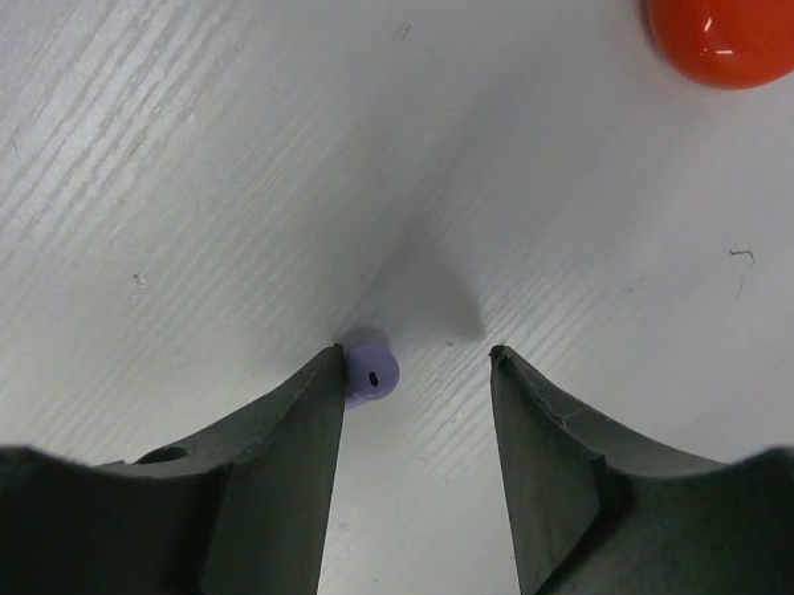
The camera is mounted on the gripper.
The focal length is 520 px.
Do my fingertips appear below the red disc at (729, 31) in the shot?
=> Yep.
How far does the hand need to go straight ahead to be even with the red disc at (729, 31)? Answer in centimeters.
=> 3.9 cm.
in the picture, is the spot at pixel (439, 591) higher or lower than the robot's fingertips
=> Lower.
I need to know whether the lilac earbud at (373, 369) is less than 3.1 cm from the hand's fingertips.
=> Yep.
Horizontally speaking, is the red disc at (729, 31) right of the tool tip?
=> Yep.
